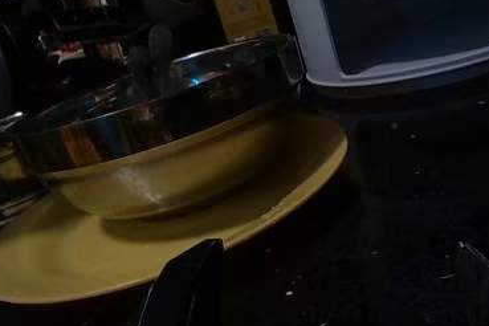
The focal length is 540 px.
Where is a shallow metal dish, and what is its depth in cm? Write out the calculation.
Position in the image: (125, 158)
Endpoints: (48, 184), (290, 93)
Size in the image = √((290 - 48)² + (184 - 93)²) = 259 px
Real size ≈ 12.8 cm
Distance from the camera = focal length · real size / size in the image = 540 · 12.8 / 259 = 26.7 cm
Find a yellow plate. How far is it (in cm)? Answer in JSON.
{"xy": [60, 253], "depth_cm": 29.1}
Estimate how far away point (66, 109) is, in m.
0.318
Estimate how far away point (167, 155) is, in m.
0.243
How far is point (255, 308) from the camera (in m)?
0.211
